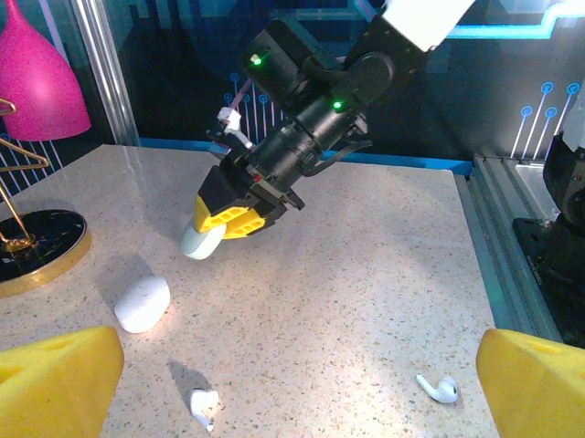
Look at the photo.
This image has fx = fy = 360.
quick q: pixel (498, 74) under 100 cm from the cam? yep
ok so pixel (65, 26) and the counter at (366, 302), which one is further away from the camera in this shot pixel (65, 26)
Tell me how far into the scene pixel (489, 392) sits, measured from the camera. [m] 0.084
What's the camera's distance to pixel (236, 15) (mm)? 620
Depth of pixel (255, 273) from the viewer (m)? 0.408
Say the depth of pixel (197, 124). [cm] 75.8
